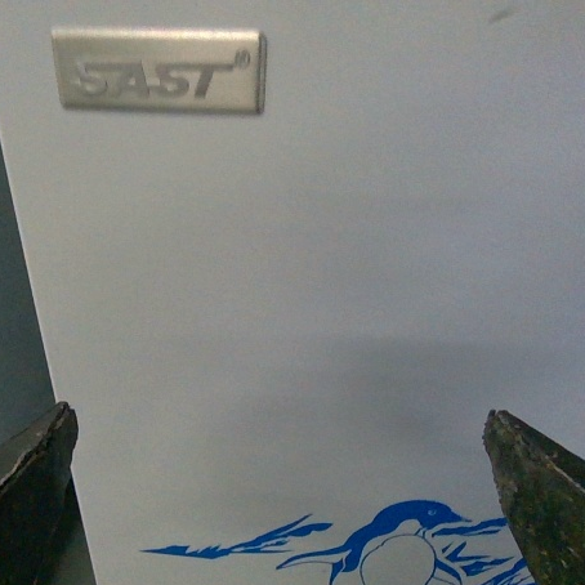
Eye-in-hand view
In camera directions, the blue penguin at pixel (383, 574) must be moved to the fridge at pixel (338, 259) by 4.3 centimeters left, 16.4 centimeters up and 8.7 centimeters back.
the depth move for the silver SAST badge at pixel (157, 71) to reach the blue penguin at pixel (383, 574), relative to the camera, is farther
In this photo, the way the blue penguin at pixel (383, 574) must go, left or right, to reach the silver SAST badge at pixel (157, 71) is left.
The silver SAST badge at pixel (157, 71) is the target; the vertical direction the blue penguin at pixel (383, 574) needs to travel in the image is up.
